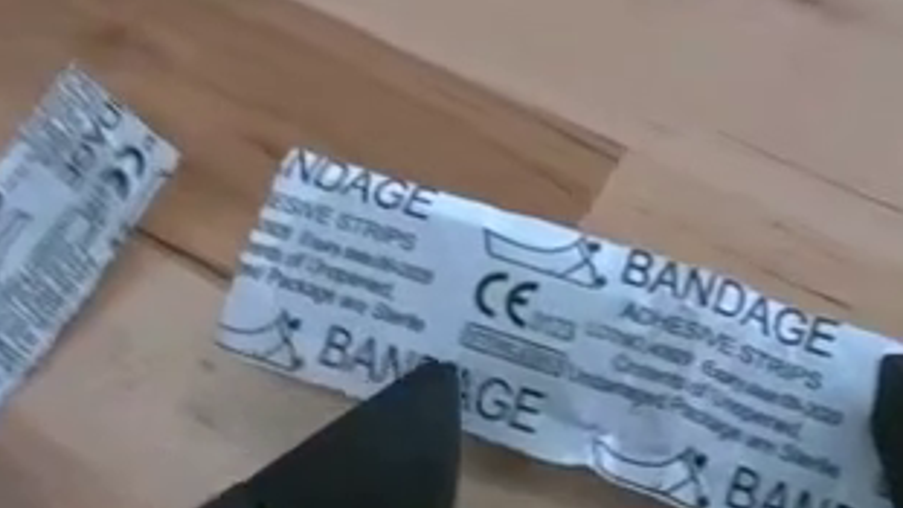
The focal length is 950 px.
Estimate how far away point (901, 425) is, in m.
0.100
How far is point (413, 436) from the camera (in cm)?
8.5
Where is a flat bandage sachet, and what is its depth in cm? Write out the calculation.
Location: (579, 364)
Edge pixels: (560, 464), (637, 251)
Apparent span = √((637 - 560)² + (464 - 251)²) = 226 px
Physical span ≈ 2.8 cm
Depth = focal length × physical span / apparent span = 950 × 2.8 / 226 = 11.8 cm
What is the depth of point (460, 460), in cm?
10.5
